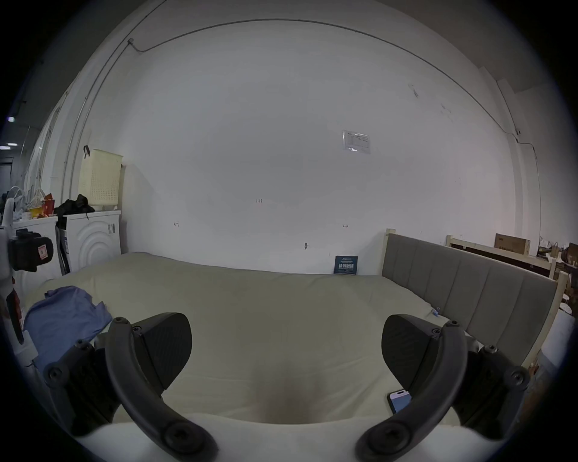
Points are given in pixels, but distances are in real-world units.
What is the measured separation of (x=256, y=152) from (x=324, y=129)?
51.4 centimetres

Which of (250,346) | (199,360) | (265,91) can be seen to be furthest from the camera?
(265,91)

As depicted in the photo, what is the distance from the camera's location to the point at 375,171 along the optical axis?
111.2 centimetres

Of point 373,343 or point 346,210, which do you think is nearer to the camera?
point 373,343

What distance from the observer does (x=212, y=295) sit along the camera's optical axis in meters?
0.688

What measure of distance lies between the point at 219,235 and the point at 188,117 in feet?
3.217

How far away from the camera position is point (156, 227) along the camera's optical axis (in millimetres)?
1087

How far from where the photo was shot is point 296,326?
53.5 centimetres

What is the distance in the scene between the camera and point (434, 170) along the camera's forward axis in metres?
1.124

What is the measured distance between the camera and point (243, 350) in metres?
0.398

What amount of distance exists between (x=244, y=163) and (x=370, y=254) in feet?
3.615

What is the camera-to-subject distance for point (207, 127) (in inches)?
40.02

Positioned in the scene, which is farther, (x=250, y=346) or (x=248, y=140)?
(x=248, y=140)

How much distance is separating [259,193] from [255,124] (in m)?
0.501

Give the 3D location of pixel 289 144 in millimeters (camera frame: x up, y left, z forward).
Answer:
(589, -2, 1066)

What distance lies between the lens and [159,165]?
103.0 centimetres

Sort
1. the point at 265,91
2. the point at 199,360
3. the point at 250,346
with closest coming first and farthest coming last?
the point at 199,360 → the point at 250,346 → the point at 265,91

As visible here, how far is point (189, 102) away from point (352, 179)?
1.439 m

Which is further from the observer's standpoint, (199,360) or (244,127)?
(244,127)

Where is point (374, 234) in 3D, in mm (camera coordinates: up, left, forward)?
(-25, -633, 1164)

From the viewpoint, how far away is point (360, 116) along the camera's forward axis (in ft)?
3.461

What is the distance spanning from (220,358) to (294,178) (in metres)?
1.040

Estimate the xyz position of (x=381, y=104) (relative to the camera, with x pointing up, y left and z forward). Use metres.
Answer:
(1.066, -0.775, 1.042)
